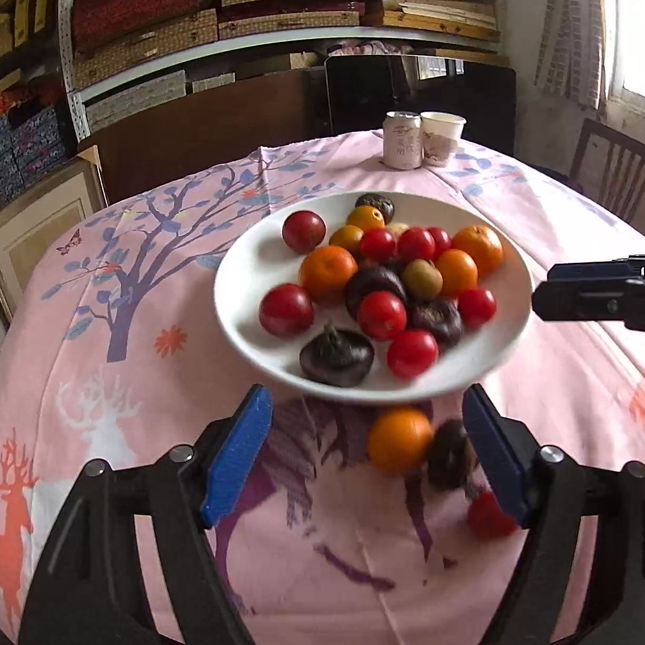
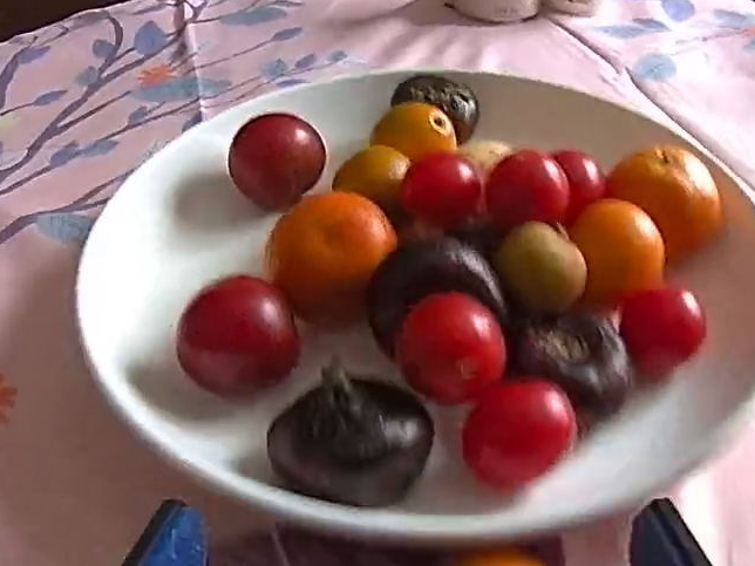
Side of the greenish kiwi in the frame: right.
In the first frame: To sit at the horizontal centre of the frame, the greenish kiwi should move left.
